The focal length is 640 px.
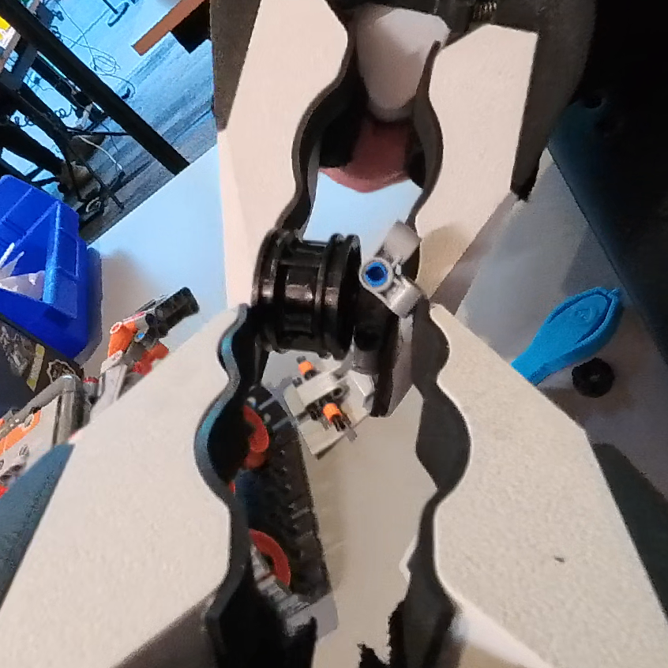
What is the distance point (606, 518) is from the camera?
3.10 inches

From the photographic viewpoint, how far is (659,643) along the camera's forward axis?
6.4 centimetres

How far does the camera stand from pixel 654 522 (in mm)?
78

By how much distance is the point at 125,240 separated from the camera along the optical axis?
656mm

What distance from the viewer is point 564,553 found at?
74mm

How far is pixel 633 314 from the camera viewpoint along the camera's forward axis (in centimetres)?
26.2

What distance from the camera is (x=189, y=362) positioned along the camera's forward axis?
110mm

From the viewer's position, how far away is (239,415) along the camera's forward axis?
0.346 ft

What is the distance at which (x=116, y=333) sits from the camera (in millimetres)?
300
